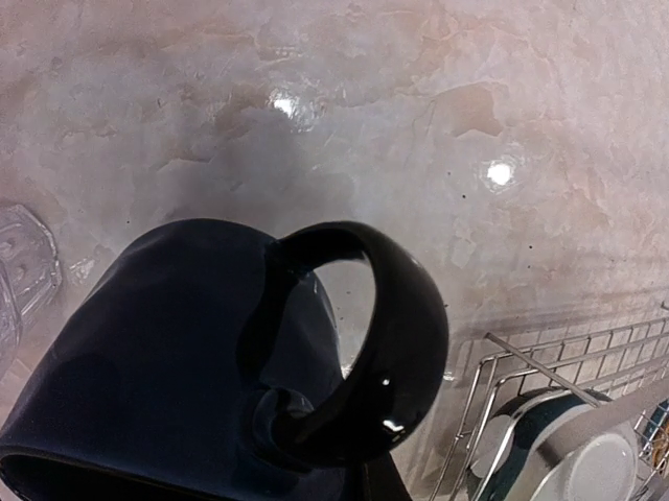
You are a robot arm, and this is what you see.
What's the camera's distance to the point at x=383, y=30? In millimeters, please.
155 millimeters.
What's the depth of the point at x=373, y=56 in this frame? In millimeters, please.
158 millimeters.
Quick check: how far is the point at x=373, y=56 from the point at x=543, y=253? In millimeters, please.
157 millimeters.
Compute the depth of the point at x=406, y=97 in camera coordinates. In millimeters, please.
167 millimeters.
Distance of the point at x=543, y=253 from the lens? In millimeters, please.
211 millimeters.
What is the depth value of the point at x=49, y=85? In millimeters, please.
133 millimeters.
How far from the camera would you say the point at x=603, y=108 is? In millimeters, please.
186 millimeters.
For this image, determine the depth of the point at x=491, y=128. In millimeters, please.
179 millimeters.
